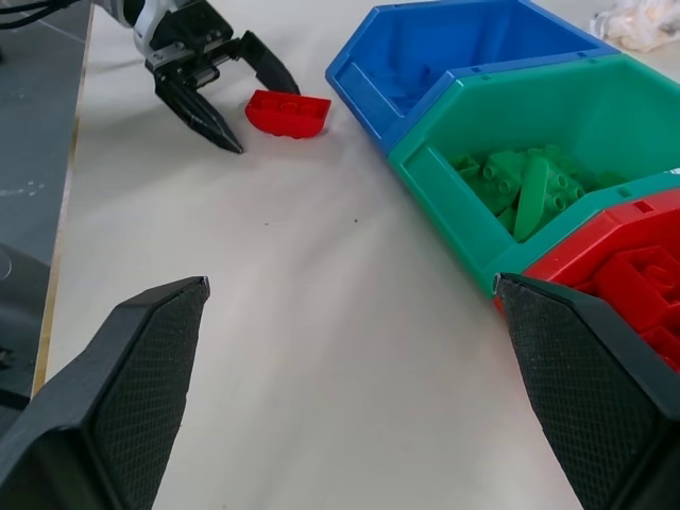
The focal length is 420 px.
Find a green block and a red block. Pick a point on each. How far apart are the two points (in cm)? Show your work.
Green block: pixel (608, 111), depth ≈ 29.8 cm
Red block: pixel (279, 114), depth ≈ 32.0 cm
Difference in the image plane ≈ 23.7 cm
Depth difference = 32.0 - 29.8 = 2.2 cm
Distance = sqrt(difference in the image plane^2 + depth difference^2) = sqrt(23.7^2 + 2.2^2) = 23.8 cm
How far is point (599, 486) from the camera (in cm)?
6.5
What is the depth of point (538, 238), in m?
0.200
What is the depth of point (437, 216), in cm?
24.6
